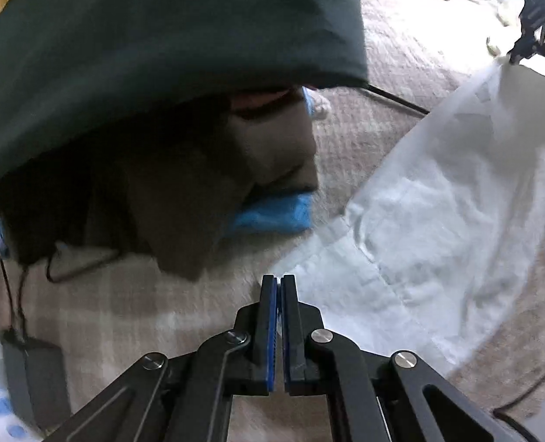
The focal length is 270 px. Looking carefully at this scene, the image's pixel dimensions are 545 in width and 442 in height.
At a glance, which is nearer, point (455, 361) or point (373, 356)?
point (373, 356)

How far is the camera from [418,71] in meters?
0.152

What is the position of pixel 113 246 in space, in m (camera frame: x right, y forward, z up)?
(-0.091, 0.134, -0.015)

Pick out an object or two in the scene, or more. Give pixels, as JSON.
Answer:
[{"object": "dark green cloth", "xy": [153, 26]}]

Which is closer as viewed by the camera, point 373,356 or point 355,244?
point 373,356

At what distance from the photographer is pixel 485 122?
132 millimetres

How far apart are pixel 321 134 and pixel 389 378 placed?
127 mm

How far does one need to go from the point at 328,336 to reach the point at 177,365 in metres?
0.046

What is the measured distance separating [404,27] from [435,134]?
4.77 inches

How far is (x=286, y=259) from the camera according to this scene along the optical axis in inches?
5.04

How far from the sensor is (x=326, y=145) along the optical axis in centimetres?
14.4

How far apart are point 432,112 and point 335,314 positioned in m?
0.135

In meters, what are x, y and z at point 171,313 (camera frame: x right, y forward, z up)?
(-0.051, 0.123, -0.046)

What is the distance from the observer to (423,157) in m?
0.137

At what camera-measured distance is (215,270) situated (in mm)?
128

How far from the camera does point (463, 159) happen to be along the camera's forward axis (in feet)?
0.438

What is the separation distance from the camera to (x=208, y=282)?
0.127m
